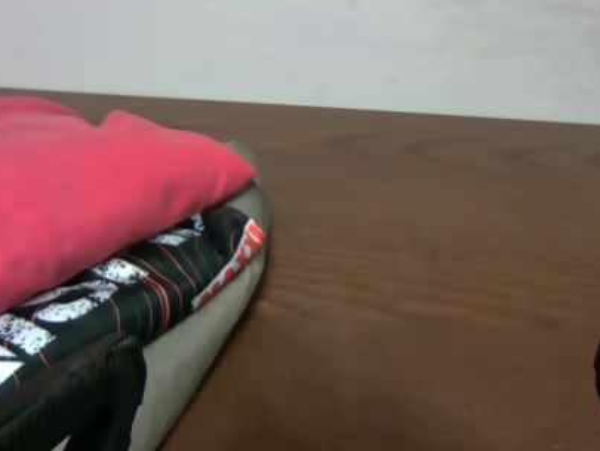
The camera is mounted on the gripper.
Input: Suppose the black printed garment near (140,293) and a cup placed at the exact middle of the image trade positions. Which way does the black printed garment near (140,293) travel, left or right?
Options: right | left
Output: right
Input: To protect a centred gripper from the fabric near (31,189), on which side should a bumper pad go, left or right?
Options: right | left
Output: left
